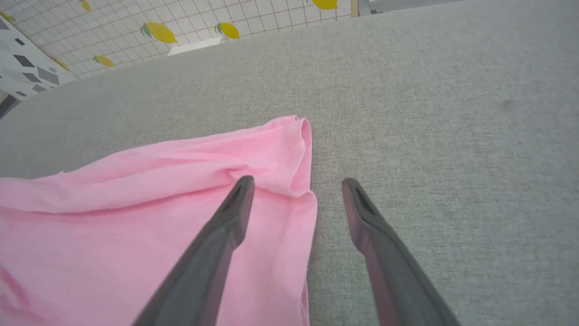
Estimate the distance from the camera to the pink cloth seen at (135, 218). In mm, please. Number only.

168

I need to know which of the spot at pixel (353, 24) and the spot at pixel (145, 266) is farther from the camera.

spot at pixel (353, 24)

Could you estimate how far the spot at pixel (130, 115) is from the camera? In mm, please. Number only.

257

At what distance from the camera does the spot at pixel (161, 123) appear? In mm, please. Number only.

232

